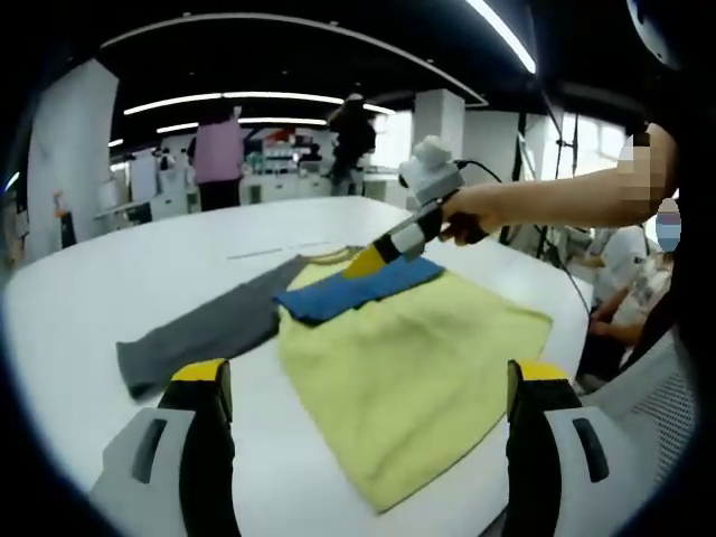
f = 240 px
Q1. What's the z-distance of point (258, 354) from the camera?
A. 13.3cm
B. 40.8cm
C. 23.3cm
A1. C

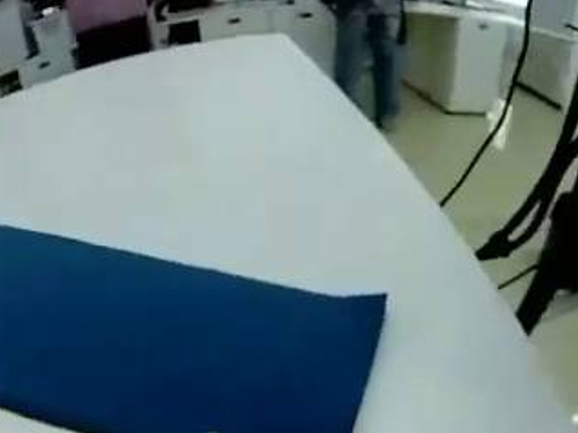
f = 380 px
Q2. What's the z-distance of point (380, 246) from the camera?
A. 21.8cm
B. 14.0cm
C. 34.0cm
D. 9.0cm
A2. A

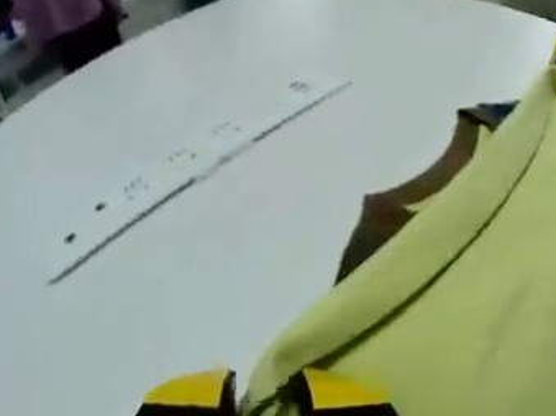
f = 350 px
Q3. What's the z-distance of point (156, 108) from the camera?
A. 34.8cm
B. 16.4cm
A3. A

